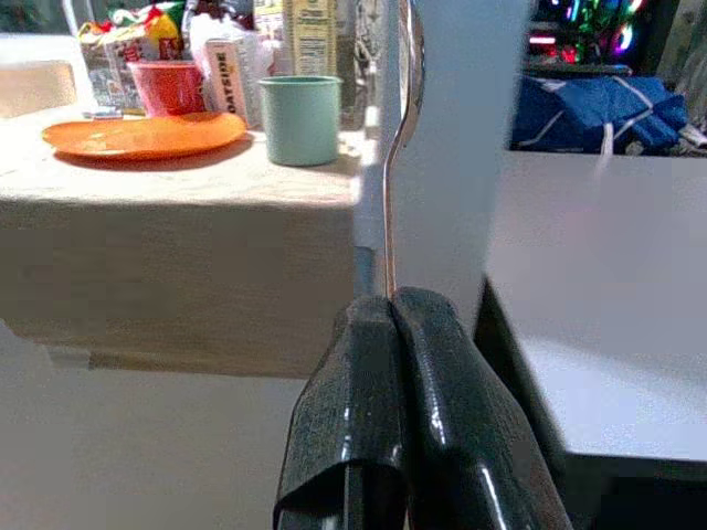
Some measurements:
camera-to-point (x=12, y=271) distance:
36.9 centimeters
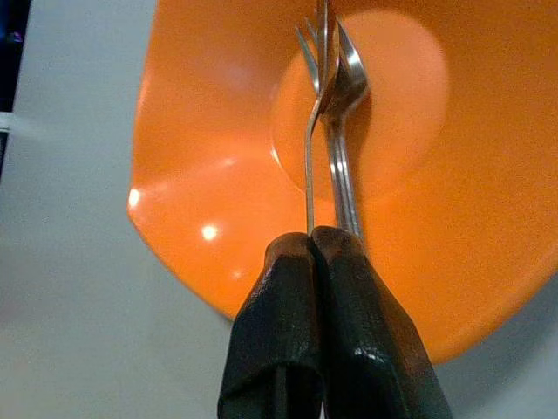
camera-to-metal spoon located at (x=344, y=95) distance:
15.1 centimeters
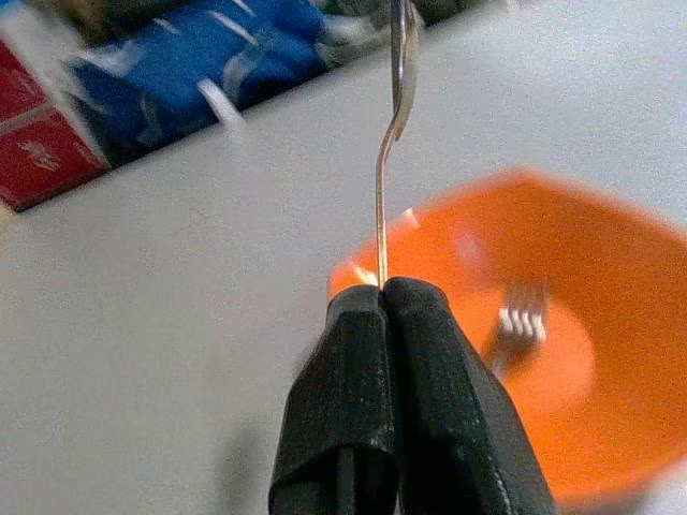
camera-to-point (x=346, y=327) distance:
7.3 centimeters
